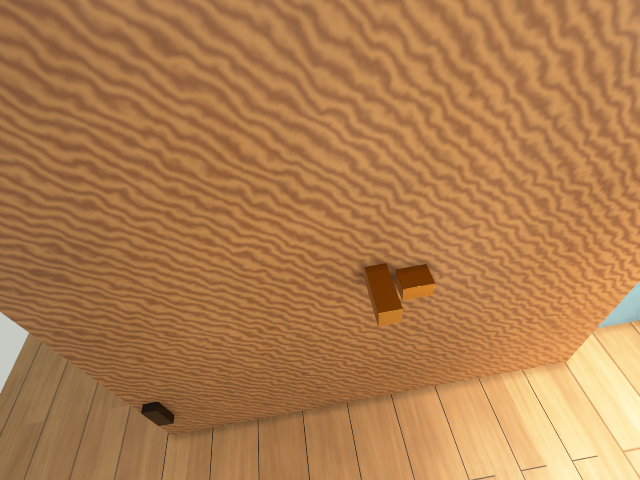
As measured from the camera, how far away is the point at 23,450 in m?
1.907

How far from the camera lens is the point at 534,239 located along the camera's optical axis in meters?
1.120

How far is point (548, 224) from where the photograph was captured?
42.40 inches

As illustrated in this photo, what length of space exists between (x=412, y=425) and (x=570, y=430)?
2.426 ft

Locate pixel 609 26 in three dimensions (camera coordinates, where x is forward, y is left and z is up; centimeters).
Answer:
(68.0, -55.2, 40.7)

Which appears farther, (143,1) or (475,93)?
(475,93)

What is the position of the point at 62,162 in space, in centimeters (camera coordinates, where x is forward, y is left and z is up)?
(72.0, 51.9, 15.6)

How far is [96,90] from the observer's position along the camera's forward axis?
63.3 cm

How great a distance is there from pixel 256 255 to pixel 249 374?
0.744 metres

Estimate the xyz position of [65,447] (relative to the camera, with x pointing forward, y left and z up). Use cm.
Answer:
(189.6, 135.1, -110.2)

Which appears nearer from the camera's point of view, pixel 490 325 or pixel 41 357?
pixel 490 325

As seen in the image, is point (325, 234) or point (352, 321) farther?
point (352, 321)

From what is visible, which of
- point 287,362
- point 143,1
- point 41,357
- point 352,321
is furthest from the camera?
point 41,357

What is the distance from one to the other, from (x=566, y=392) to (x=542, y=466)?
40.6 cm

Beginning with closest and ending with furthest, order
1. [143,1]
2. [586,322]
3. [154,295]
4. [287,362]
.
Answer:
[143,1]
[154,295]
[287,362]
[586,322]

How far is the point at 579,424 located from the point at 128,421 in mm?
2315

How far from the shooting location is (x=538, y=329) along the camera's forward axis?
5.222ft

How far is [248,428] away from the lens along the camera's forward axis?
1.866 m

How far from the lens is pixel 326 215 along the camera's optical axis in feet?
3.031

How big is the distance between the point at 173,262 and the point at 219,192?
0.907 ft

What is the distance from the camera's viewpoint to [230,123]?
2.334 ft

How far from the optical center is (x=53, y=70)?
602 millimetres

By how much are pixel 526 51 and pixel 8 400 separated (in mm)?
2961
